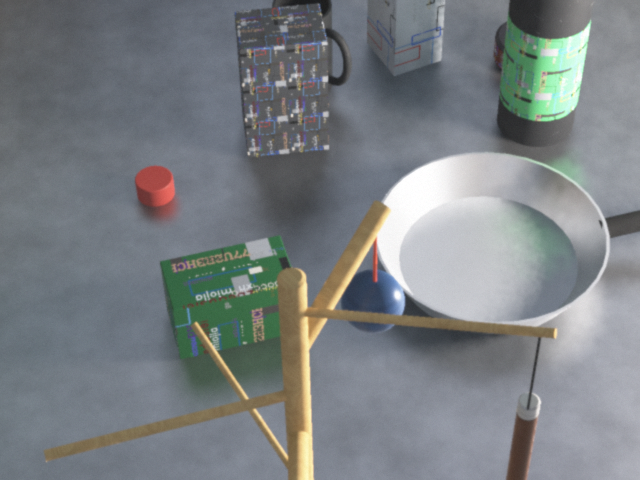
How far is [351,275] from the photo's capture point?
826mm

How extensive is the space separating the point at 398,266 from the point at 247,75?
0.260 meters

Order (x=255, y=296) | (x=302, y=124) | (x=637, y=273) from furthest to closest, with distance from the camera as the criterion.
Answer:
1. (x=302, y=124)
2. (x=637, y=273)
3. (x=255, y=296)

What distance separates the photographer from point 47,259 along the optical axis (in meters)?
1.418

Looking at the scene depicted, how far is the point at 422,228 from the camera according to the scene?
1.435m

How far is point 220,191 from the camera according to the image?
1483 mm

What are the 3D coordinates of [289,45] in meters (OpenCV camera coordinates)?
(-0.032, -0.204, 1.409)

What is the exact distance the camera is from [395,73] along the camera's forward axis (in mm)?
1607

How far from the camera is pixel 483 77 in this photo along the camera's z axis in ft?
5.271

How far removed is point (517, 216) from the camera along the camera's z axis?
1444 millimetres

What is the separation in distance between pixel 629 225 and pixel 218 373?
446 millimetres

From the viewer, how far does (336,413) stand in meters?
1.278

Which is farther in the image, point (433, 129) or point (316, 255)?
point (433, 129)

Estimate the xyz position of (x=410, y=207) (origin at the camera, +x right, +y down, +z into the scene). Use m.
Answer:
(0.097, -0.035, 1.436)

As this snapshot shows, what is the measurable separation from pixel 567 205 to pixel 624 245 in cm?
7.3

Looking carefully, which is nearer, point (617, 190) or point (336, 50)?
point (617, 190)

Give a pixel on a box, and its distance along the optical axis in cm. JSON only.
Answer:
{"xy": [225, 295], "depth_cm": 128.1}

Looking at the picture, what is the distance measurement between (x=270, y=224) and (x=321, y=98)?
15.0cm
